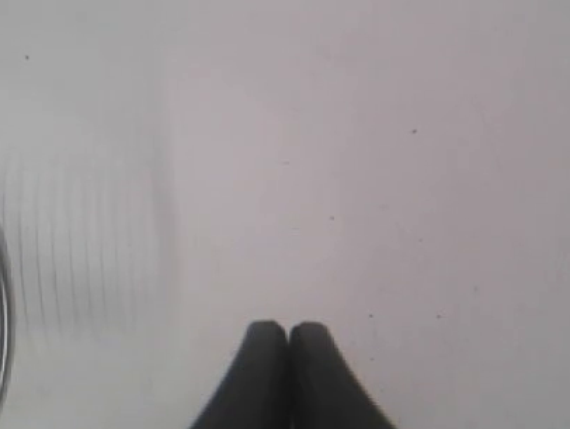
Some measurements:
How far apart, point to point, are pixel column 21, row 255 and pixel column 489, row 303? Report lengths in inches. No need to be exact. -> About 8 inches
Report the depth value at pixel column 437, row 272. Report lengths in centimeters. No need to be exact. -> About 28 centimeters
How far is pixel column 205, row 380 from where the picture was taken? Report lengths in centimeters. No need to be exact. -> About 29 centimeters
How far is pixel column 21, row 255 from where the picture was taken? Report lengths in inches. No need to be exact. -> About 12 inches
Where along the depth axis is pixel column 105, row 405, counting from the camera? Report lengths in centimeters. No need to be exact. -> About 30 centimeters
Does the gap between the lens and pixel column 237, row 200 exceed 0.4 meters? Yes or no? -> No
